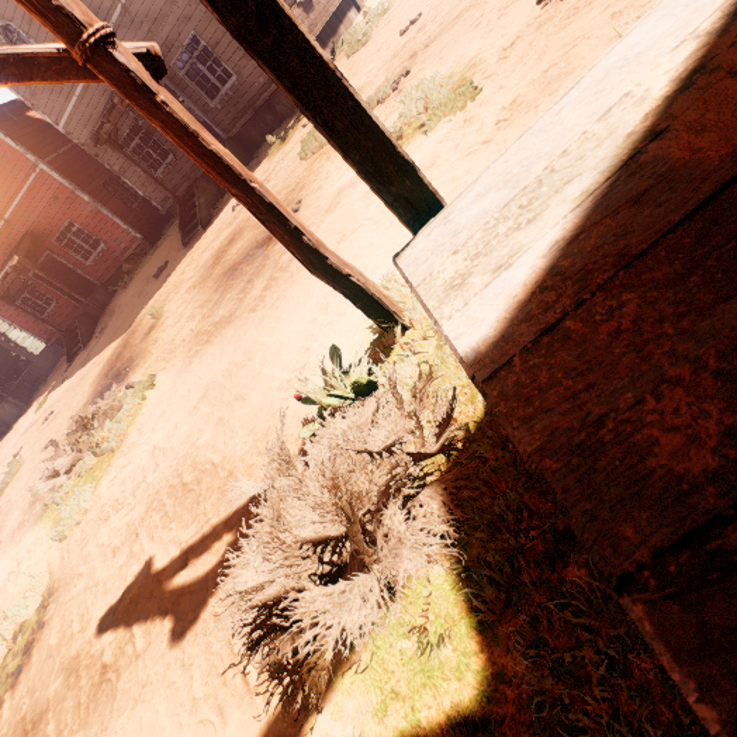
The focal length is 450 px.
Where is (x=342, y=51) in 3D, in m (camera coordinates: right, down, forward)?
(-0.81, -9.90, 13.52)

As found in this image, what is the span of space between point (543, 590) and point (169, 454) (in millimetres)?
4339

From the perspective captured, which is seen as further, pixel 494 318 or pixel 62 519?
pixel 62 519

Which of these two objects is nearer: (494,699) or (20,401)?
(494,699)

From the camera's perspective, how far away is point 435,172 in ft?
13.8

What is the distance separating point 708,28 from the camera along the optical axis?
1.09 meters

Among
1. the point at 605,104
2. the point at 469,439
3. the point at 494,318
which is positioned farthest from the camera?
the point at 469,439

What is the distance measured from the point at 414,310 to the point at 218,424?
255 centimetres

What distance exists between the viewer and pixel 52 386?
17807 millimetres

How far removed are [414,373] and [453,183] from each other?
6.66 feet

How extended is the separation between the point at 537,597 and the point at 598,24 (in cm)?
440

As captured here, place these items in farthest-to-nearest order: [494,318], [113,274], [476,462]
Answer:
1. [113,274]
2. [476,462]
3. [494,318]

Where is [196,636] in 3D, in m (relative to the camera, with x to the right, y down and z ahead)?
(-1.08, 1.67, 2.90)

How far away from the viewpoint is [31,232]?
17729mm

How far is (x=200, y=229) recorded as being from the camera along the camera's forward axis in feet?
42.6

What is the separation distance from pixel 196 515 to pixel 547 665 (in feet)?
10.0

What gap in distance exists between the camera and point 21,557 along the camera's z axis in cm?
669

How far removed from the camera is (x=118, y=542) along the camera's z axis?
4588mm

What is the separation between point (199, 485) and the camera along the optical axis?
407 cm

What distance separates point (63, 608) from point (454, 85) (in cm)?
713

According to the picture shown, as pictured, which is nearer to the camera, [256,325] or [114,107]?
[256,325]

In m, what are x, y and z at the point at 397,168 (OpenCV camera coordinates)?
(0.10, -0.68, 1.48)

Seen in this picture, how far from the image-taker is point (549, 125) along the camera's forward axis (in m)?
1.36
